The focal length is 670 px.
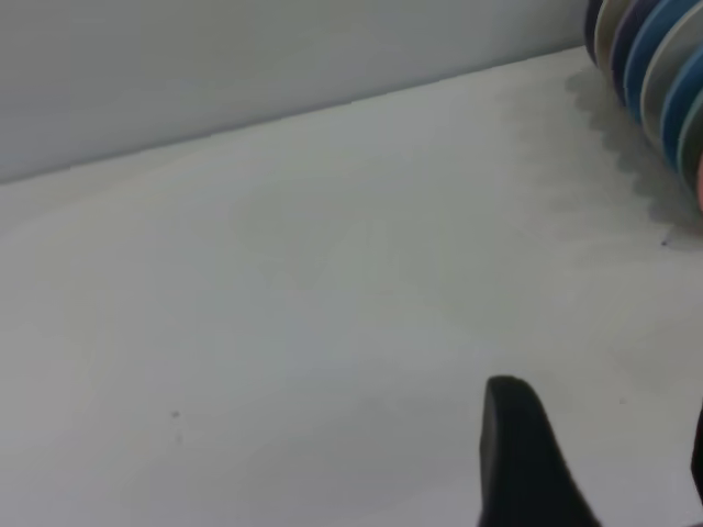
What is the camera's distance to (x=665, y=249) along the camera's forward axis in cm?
62.0

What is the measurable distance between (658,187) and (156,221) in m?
0.506

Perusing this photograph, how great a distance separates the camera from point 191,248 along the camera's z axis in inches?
26.27

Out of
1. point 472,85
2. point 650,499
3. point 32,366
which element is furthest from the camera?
point 472,85

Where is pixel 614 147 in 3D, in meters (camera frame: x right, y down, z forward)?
(0.268, -0.130, 0.713)

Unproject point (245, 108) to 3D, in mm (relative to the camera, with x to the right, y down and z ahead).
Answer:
(-131, -190, 783)

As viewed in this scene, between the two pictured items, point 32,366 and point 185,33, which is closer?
point 32,366

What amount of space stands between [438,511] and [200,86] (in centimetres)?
51.2

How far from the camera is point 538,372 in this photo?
55.3 cm

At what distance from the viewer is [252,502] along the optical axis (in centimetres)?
50.4

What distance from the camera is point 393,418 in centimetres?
53.7

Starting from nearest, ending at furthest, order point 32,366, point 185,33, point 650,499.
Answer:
point 650,499 → point 32,366 → point 185,33

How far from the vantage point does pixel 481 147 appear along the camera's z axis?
731mm

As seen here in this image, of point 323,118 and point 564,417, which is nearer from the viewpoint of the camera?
point 564,417

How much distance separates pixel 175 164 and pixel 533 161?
0.389 metres

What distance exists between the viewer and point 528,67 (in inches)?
32.02

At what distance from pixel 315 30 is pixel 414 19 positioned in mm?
111

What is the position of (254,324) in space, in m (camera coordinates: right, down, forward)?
(-0.094, 0.048, 0.605)

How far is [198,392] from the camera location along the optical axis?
56.5cm

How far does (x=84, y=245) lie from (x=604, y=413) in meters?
0.511

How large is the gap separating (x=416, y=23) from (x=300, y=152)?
192mm

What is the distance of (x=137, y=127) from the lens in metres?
0.767

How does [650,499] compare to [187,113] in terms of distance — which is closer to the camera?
[650,499]
